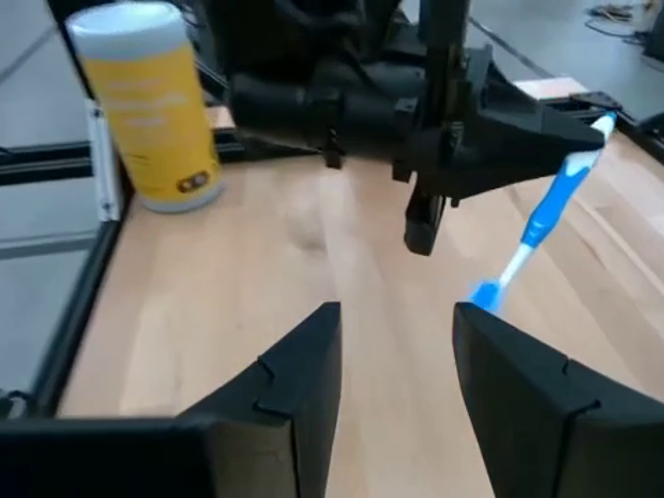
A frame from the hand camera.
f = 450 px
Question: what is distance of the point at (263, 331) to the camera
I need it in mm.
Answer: 421

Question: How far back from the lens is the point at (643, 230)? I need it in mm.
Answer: 490

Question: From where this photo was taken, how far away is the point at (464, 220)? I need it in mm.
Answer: 522

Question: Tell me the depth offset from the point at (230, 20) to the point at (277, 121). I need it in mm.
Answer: 42

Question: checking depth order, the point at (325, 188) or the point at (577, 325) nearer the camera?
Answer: point at (577, 325)

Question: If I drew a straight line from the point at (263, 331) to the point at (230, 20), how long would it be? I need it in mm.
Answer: 275

